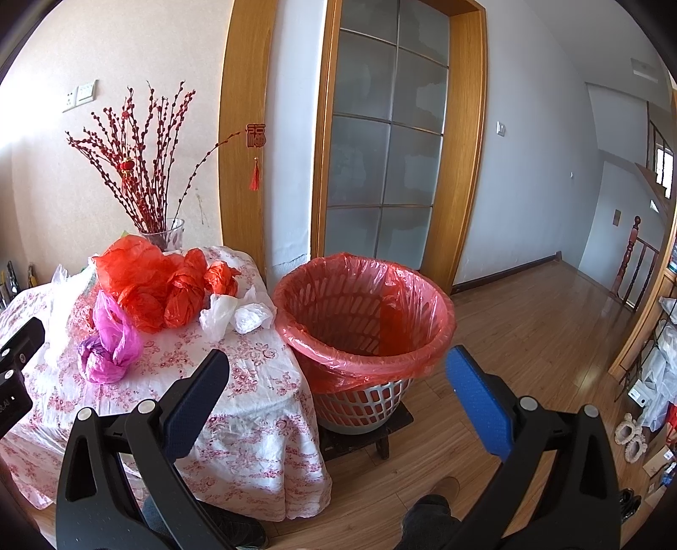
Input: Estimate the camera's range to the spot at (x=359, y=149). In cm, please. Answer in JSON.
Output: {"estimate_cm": 130}
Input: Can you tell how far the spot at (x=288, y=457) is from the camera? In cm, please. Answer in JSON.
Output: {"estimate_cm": 31}
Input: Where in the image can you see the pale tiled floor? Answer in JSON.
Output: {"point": null}
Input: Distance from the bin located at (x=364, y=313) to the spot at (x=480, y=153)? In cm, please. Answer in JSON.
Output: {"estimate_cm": 133}
